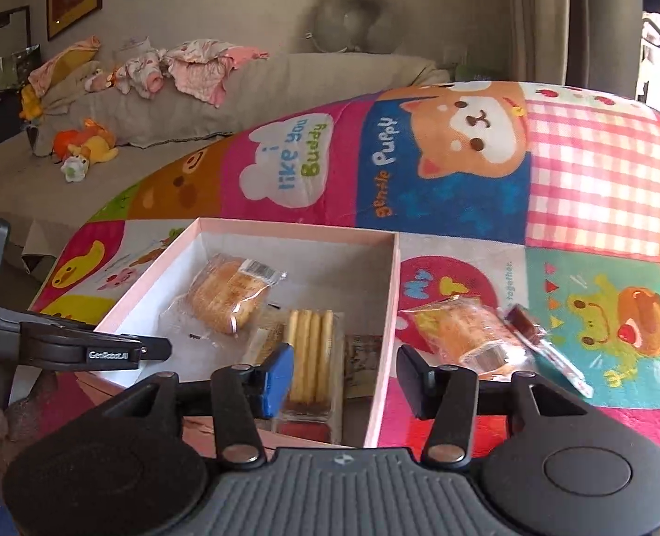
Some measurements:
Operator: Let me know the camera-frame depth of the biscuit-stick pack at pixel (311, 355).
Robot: 21.9 cm
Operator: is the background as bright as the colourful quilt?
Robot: No, the sofa area behind is dimmer than the quilt.
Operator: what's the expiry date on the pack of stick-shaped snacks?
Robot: Can't tell, no expiry date is readable in this photo.
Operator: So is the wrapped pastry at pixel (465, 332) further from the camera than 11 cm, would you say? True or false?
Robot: True
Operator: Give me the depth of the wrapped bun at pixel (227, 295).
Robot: 28.1 cm
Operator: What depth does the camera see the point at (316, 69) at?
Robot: 93.4 cm
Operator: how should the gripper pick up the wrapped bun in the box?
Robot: Gently, without squashing it.
